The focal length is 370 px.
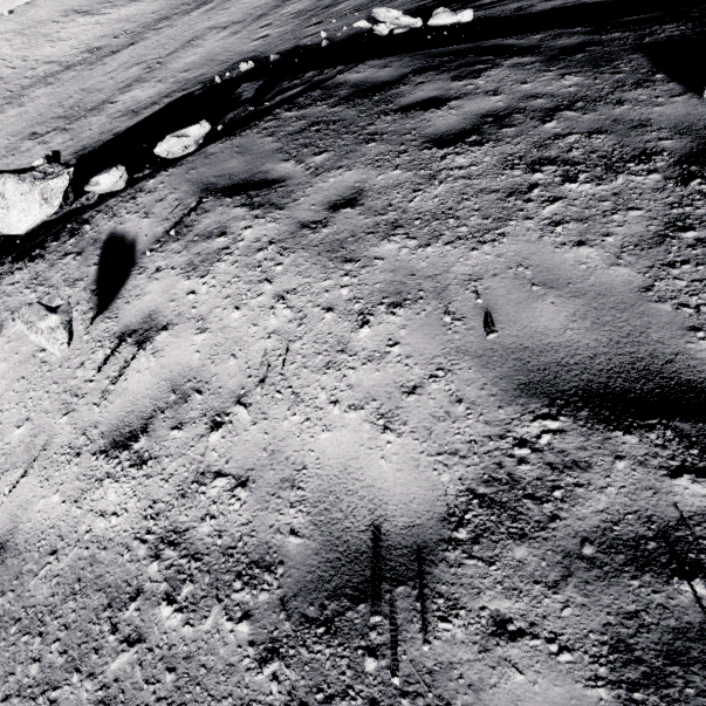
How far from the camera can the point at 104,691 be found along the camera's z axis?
207cm

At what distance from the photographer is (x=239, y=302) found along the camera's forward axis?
10.7ft

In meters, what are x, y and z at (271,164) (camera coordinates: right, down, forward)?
(-0.96, -2.19, 4.38)

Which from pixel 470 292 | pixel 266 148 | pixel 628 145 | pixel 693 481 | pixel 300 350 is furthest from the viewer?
pixel 266 148

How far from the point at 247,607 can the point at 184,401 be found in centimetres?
157

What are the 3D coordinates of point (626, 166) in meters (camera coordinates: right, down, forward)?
(2.18, -1.48, 2.97)

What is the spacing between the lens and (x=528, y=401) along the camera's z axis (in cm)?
207

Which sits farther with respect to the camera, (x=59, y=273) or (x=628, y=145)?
(x=59, y=273)

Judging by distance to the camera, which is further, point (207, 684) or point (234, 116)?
point (234, 116)

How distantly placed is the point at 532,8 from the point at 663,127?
10.2 metres

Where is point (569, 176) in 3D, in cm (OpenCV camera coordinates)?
(178, -145, 306)

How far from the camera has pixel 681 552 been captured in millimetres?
1570

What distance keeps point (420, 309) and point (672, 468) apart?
5.21ft

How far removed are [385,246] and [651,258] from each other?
71.5 inches

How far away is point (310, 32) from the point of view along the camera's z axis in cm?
2177

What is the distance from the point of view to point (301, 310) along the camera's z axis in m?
2.97

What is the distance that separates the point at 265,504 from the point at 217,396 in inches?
37.5

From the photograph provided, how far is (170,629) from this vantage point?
7.04ft

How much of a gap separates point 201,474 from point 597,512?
93.2 inches

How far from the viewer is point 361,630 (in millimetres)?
1814

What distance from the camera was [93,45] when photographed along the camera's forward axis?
43.0m

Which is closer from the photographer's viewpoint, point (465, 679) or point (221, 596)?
point (465, 679)

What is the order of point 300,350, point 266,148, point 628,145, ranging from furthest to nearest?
1. point 266,148
2. point 628,145
3. point 300,350
